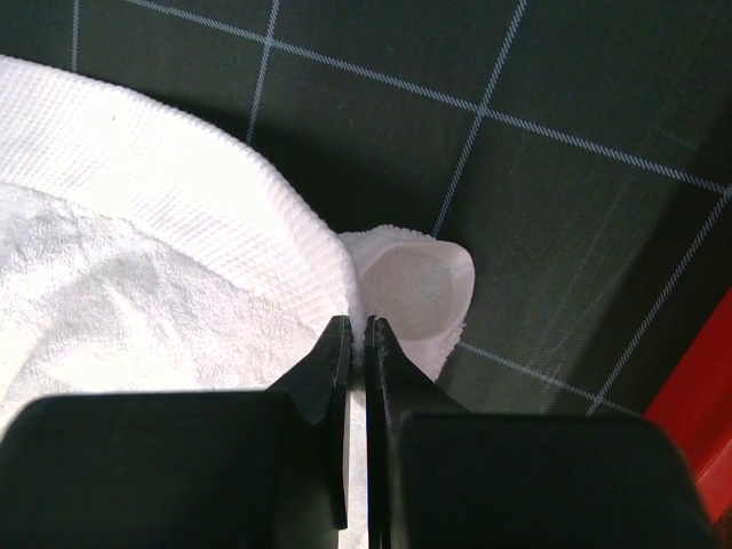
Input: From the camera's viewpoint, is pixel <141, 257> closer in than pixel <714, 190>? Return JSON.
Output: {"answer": false}
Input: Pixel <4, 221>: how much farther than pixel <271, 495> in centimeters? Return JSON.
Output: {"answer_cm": 22.2}
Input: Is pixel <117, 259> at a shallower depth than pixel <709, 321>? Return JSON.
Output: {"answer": false}
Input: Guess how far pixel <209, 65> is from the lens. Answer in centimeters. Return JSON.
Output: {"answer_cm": 22.0}
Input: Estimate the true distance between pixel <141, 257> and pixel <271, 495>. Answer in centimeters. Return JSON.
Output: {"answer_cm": 22.6}
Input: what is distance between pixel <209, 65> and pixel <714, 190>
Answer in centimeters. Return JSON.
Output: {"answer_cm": 23.3}
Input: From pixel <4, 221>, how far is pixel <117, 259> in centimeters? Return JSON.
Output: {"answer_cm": 8.6}
